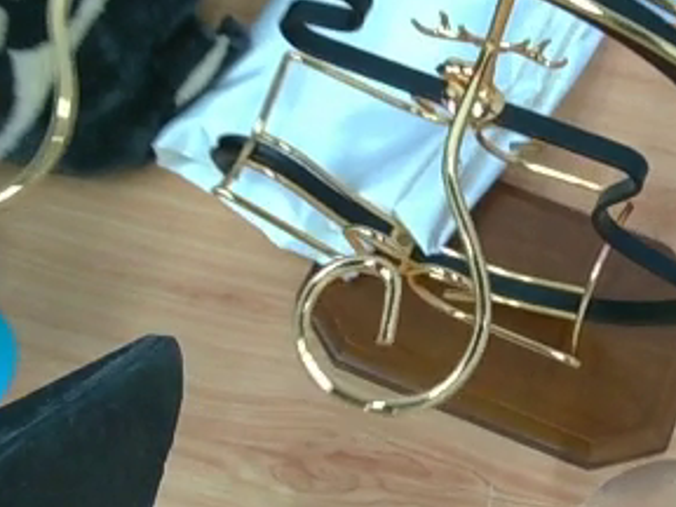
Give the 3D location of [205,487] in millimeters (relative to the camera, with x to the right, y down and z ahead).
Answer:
(-66, 120, 488)

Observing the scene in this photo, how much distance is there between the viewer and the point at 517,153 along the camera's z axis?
518 mm

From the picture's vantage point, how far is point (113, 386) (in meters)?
0.131

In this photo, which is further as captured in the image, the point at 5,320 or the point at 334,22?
the point at 5,320

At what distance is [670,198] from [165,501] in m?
0.330

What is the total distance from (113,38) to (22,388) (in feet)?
0.630

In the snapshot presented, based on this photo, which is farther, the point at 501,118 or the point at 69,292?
the point at 69,292

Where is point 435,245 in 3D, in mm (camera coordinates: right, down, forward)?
(53, -4, 487)

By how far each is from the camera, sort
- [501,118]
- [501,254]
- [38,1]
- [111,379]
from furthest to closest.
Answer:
[501,254] → [38,1] → [501,118] → [111,379]

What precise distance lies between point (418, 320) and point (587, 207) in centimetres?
12.4

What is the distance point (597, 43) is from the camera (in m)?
0.549

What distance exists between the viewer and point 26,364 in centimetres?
52.4

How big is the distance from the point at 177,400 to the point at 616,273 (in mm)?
376

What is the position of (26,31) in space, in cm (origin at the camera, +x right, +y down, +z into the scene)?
(-14.7, -10.7, 46.4)

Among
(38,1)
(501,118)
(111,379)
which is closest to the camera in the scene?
(111,379)

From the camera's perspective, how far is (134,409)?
138 mm

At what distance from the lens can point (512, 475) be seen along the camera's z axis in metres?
0.473

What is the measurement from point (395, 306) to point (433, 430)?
2.74 inches

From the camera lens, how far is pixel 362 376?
1.632 ft

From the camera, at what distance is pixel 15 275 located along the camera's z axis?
54.6cm

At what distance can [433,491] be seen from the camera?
474 millimetres

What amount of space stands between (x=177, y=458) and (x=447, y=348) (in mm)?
152

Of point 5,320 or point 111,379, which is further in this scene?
point 5,320
